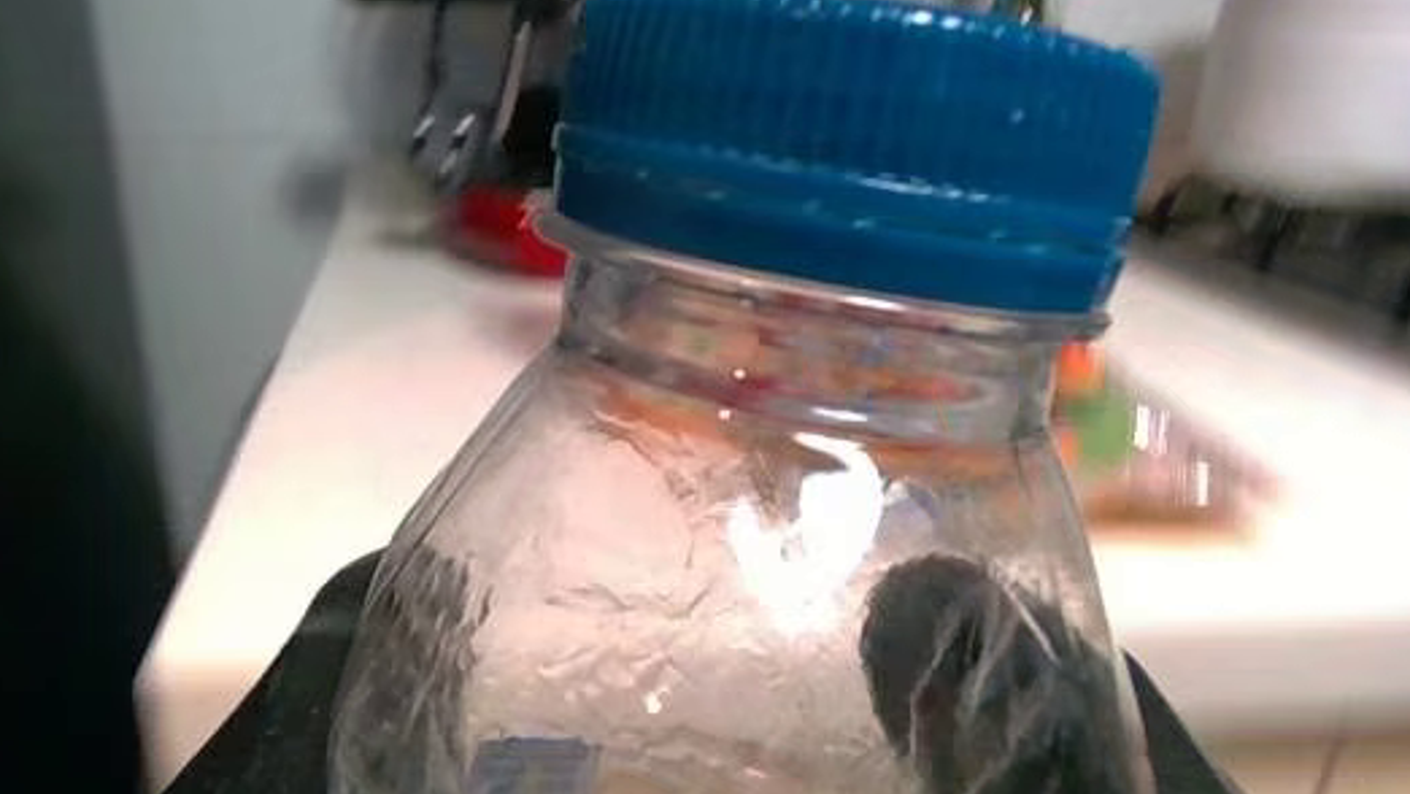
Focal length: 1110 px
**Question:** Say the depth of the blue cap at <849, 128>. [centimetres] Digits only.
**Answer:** 5.9

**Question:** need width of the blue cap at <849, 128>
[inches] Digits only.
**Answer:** 0.6

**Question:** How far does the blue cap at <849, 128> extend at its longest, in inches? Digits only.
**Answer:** 1.3

